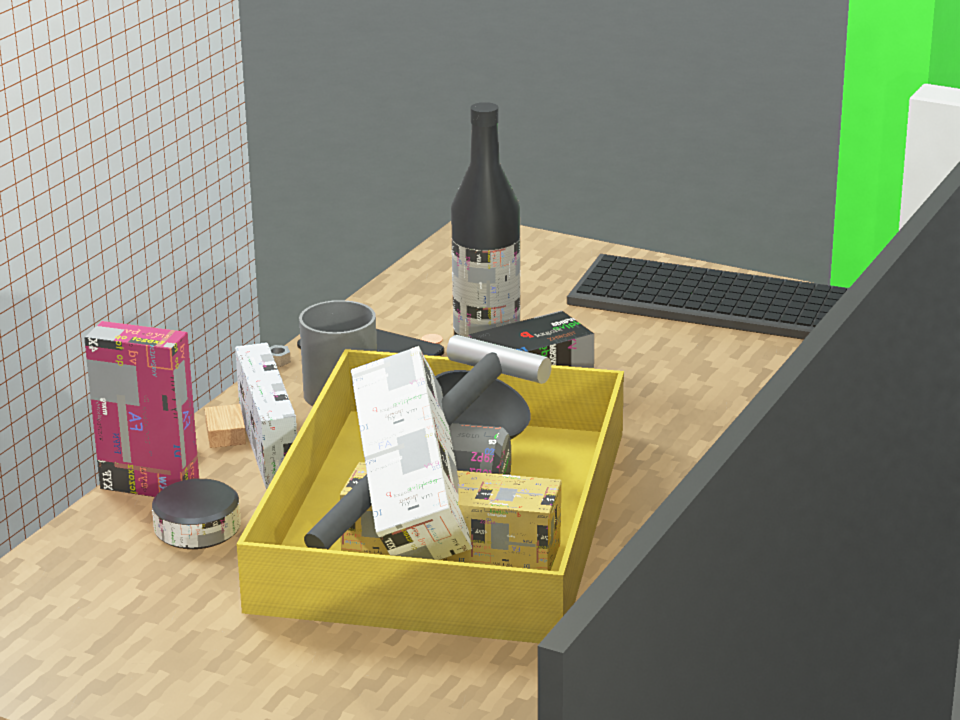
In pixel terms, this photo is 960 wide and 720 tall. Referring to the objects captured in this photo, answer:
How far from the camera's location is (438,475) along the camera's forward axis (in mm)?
2002

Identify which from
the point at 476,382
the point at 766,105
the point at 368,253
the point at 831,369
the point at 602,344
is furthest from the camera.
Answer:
the point at 766,105

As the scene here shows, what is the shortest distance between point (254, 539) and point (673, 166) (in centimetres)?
343.4

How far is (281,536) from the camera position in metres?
2.109

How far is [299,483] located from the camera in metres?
2.161

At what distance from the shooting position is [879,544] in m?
2.286

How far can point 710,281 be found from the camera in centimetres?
260.6

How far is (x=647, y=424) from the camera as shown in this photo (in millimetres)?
2325

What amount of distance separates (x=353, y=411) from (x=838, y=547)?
54.9 cm

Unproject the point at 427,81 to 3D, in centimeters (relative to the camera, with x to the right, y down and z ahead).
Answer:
(-14.2, -75.3, 588.8)

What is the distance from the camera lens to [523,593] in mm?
1940

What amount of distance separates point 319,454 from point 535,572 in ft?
1.254

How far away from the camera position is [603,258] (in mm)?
2669

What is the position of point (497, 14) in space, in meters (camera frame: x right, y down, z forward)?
(0.051, -1.015, 6.399)

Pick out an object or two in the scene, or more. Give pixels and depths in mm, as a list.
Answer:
- bottle (485, 235): 2361 mm
- nut (280, 355): 2451 mm

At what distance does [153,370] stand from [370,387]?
21.7 cm

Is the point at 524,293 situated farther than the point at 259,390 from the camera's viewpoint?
Yes

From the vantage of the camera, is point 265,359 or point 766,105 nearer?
point 265,359
